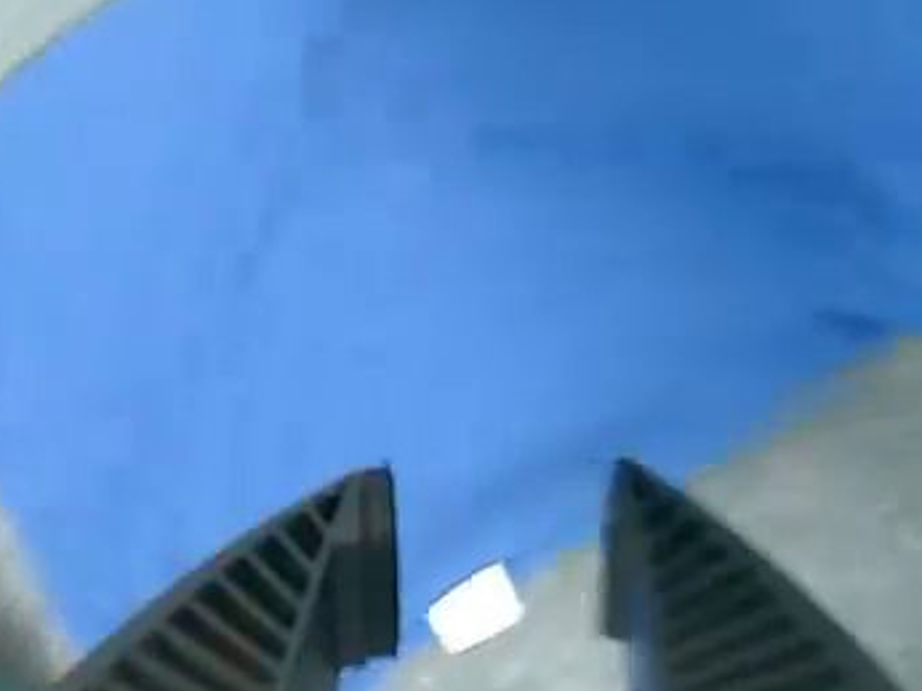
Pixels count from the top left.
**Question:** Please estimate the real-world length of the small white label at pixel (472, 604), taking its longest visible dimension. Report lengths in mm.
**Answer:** Maybe 21 mm.

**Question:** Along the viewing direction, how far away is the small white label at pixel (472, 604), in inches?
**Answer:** Somewhere near 9.9 in.

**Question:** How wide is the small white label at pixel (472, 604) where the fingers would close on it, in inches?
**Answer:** Around 0.5 in across.

